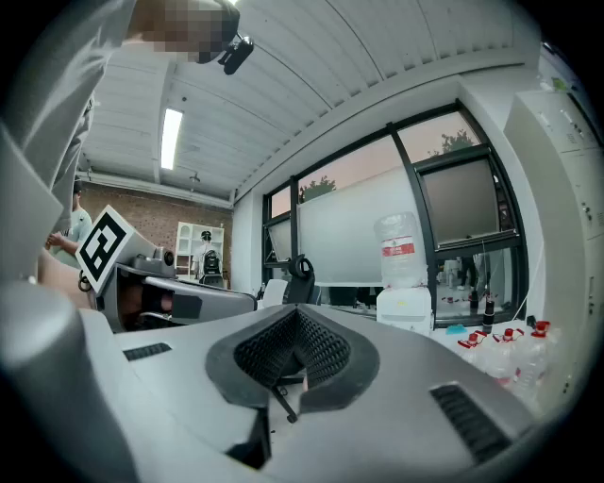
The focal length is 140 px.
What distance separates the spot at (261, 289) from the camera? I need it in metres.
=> 2.44 m
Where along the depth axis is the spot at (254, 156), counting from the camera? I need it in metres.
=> 2.16 m
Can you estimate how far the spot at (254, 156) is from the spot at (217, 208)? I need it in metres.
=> 1.65 m
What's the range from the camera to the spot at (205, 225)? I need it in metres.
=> 2.77 m
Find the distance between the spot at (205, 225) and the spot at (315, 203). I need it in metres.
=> 2.43 m
